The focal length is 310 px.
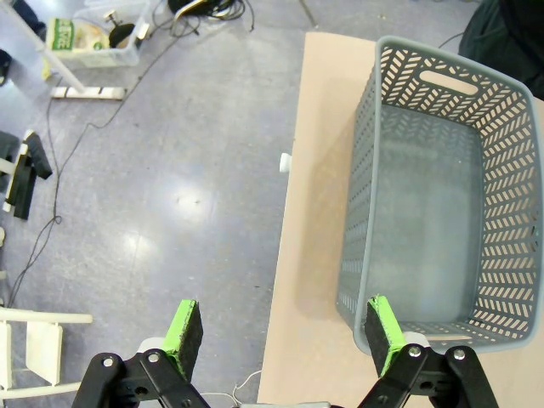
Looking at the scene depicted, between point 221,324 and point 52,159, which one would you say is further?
point 52,159

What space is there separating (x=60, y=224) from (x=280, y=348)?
4.496 feet

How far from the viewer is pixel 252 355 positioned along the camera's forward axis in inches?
45.20

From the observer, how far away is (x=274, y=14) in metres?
1.410

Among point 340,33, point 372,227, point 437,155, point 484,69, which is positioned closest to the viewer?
point 372,227

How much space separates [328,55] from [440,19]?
1.691 m

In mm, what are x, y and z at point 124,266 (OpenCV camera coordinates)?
(-637, 256, 1210)

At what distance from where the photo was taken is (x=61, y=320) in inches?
39.48

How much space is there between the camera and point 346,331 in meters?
0.345

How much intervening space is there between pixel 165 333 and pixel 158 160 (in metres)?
0.743

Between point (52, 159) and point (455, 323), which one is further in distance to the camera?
point (52, 159)

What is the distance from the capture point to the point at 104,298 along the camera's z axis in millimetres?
1189

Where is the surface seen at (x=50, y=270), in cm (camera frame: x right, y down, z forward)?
(-108.2, 31.1, 120.9)

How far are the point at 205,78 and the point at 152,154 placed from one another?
43.0 cm

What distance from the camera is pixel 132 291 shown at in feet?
3.912

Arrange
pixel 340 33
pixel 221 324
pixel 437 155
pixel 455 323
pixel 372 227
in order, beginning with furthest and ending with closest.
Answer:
pixel 340 33 → pixel 221 324 → pixel 437 155 → pixel 455 323 → pixel 372 227

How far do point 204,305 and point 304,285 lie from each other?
0.939m

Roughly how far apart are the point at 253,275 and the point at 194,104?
2.605 ft

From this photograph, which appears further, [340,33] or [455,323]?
[340,33]

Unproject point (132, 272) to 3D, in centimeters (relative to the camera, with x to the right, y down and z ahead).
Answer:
(-59.8, 27.9, 120.5)

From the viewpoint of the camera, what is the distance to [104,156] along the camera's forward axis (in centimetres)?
128.8

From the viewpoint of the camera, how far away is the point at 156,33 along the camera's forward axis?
1.402m

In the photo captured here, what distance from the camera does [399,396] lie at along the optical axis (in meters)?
0.070
